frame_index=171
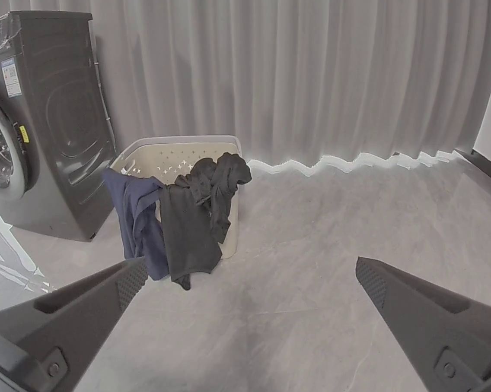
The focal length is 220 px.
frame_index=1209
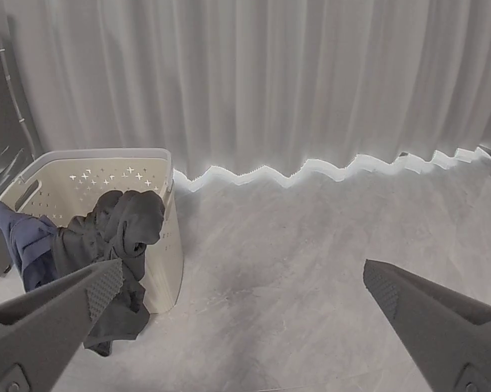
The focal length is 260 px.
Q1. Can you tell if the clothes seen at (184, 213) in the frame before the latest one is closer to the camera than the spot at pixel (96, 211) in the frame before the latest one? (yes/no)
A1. yes

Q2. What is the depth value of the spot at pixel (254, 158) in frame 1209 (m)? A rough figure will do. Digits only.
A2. 1.05

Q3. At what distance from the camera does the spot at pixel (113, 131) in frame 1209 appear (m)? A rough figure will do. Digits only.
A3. 0.98

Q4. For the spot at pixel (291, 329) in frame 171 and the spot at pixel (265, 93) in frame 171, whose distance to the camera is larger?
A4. spot at pixel (265, 93) in frame 171

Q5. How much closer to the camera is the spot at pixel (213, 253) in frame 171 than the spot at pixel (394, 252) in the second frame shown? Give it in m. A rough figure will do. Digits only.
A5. 0.12

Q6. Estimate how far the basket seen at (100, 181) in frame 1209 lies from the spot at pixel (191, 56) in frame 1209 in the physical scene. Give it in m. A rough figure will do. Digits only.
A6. 0.48

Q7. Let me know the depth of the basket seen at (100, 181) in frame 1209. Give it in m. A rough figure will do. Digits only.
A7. 0.65

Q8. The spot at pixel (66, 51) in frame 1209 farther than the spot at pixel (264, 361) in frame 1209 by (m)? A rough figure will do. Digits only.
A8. 0.11

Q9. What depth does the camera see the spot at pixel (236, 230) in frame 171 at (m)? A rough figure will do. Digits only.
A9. 0.78

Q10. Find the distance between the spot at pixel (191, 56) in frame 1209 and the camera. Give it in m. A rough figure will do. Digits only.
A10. 0.75

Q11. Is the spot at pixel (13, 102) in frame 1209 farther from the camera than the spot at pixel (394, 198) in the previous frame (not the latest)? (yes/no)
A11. no

